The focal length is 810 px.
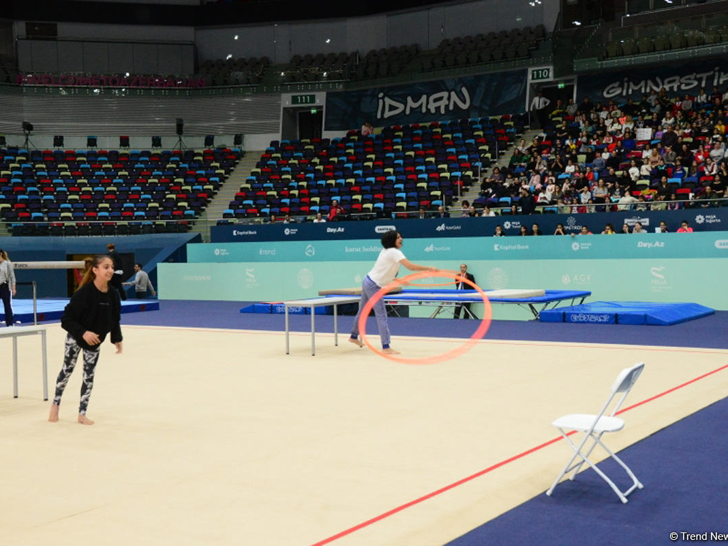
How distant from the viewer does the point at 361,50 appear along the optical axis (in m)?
40.5

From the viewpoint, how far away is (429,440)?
6837mm

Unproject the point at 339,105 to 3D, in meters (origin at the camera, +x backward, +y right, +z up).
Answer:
(-38.38, -1.15, 7.95)

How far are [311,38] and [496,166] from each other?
1655cm

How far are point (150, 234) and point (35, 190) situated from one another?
25.0ft

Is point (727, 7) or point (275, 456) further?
point (727, 7)

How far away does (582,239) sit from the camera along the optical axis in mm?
19848

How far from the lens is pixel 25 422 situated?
7.96m

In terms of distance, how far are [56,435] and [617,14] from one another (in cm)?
3157

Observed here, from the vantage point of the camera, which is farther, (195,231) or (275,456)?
(195,231)

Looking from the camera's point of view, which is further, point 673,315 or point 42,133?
point 42,133

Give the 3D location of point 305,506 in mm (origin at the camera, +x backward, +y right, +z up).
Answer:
(-5076, -367, -1472)

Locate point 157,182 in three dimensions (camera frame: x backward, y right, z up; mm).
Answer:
(-35422, -9048, 3979)

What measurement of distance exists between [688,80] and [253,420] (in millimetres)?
26992

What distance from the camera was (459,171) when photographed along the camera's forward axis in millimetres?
30045

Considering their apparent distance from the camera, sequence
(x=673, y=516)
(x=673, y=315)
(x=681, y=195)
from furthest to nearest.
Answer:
(x=681, y=195) → (x=673, y=315) → (x=673, y=516)

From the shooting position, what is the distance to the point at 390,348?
1276 cm

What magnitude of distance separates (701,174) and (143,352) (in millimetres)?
15716

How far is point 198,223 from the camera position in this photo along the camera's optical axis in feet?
94.3

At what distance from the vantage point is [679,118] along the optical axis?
26.5m

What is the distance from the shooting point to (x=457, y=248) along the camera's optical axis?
21.6m

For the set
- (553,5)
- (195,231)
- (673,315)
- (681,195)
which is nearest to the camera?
(673,315)

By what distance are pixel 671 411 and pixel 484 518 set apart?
3648 millimetres
